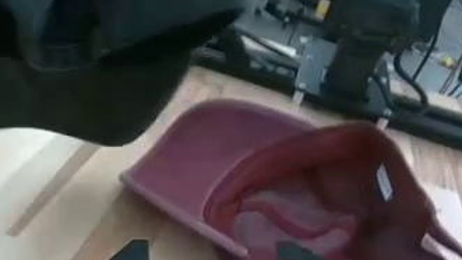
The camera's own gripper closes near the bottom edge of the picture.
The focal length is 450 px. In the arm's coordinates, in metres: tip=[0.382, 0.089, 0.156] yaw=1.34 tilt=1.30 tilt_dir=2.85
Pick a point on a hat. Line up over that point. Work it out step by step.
Hat: pixel (268, 181)
Spot straight below the gripper: below the image
Offset right in the image ≈ 0.108 m
Offset up in the image ≈ 0.237 m
Image right, in the arm's axes = (cos(yaw), sin(yaw)) = (cos(1.34), sin(1.34)) = (0.229, 0.973)
Image up, in the arm's axes = (-sin(yaw), cos(yaw)) = (-0.973, 0.229)
Move = offset right × image right + offset up × image up = 0.108 × (0.229, 0.973) + 0.237 × (-0.973, 0.229) = (-0.206, 0.159) m
Goal = tip + move = (0.382, 0.089) + (-0.206, 0.159) = (0.176, 0.248) m
Distance to move = √((-0.206)² + 0.159²) = 0.260 m
Lined up already (within 0.02 m)? 0.260 ≥ 0.02, so no
